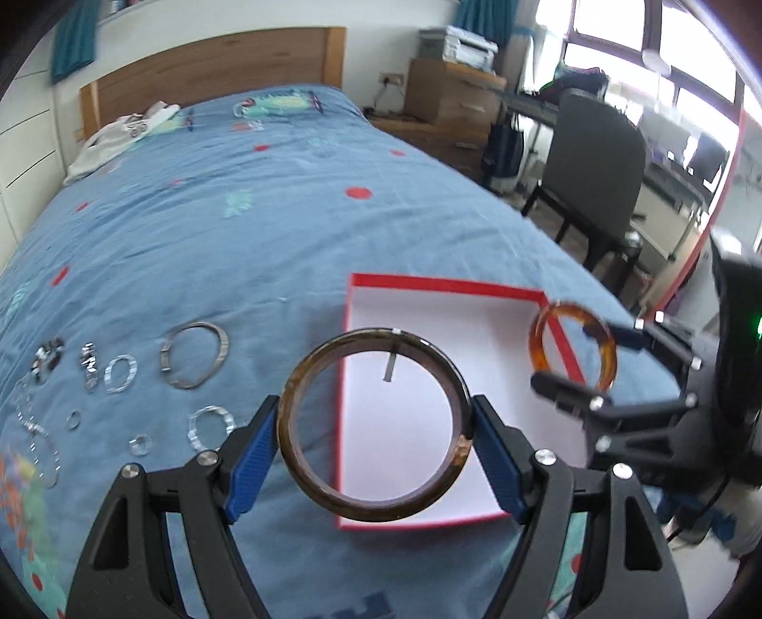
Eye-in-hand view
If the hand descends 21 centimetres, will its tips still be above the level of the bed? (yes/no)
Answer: No
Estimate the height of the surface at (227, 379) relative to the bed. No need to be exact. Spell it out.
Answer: Zero centimetres
